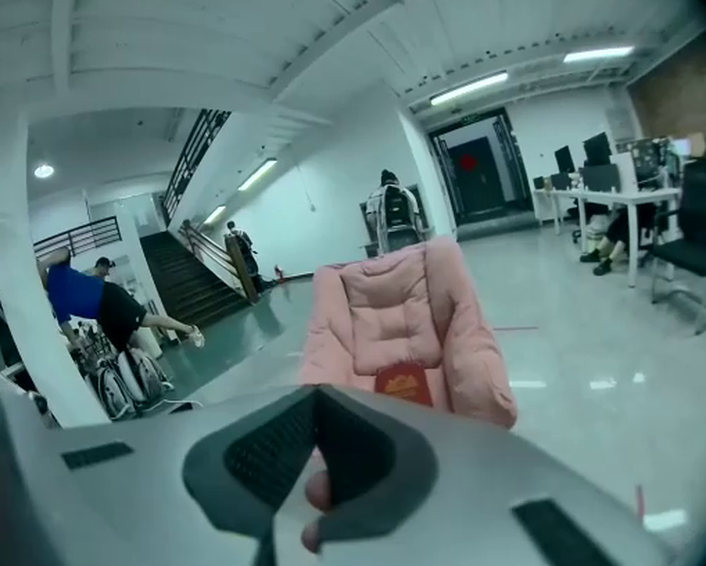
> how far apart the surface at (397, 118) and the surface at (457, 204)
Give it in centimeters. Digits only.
263.0
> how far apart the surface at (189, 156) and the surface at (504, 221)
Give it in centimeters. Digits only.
665.0
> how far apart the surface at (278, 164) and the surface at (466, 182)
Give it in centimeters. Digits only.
393.7
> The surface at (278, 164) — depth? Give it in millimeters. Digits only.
3465
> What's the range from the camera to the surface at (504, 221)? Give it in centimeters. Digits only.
393.3
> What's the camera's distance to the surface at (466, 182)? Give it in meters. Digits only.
4.111
